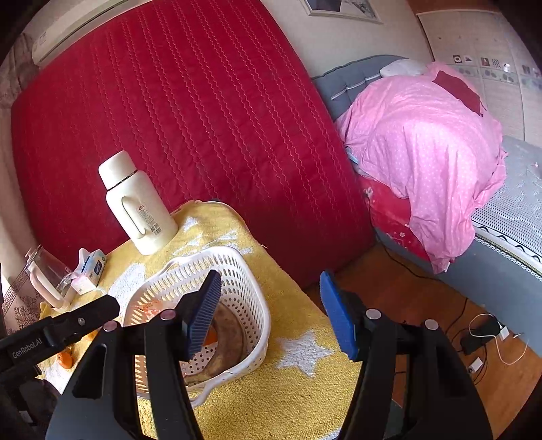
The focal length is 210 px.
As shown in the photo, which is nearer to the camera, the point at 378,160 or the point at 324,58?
the point at 378,160

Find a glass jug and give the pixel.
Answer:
(47, 274)

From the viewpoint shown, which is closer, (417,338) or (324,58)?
(417,338)

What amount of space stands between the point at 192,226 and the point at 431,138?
877 mm

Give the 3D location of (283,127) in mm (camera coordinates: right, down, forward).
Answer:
(71, -441, 894)

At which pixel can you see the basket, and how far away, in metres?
(203, 252), 0.246 metres

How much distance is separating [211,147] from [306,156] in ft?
1.438

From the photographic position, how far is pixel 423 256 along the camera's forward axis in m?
0.770

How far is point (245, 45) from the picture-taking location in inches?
30.25

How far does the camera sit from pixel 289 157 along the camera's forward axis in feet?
3.017

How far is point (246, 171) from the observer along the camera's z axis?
2.905 ft

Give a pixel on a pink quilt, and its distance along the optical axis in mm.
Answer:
[423,135], 595 mm

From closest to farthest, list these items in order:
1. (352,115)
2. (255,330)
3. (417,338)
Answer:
(417,338) → (255,330) → (352,115)

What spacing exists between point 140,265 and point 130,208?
0.428 feet

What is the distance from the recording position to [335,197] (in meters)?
1.014

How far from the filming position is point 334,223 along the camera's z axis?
104.0 centimetres

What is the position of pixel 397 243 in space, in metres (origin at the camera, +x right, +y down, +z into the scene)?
(0.681, 0.115, 0.949)

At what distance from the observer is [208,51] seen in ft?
2.389

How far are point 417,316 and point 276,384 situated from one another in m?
0.888

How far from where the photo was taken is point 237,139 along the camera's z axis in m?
0.855
